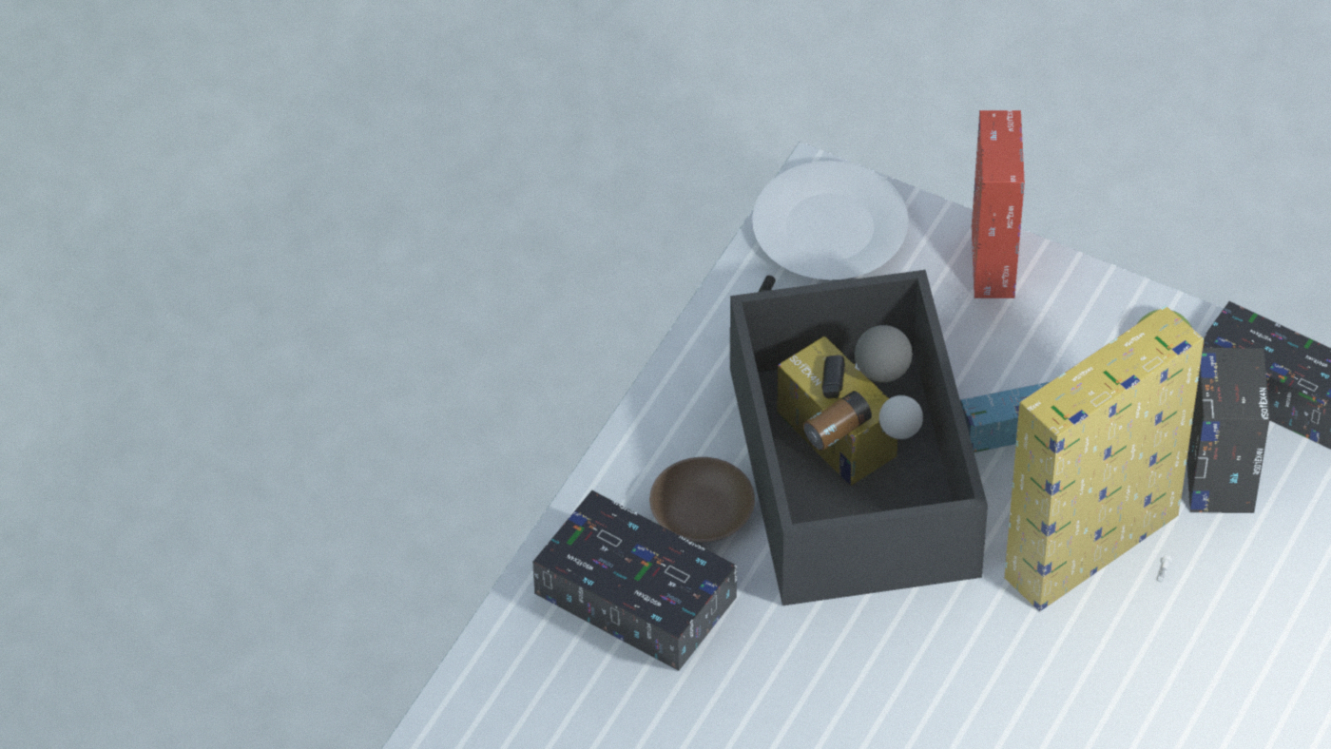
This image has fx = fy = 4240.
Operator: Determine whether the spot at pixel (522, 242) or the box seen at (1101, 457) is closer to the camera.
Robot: box seen at (1101, 457)
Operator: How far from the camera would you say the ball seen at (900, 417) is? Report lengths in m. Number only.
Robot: 4.16
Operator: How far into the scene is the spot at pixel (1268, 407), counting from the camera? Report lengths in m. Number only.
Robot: 4.11
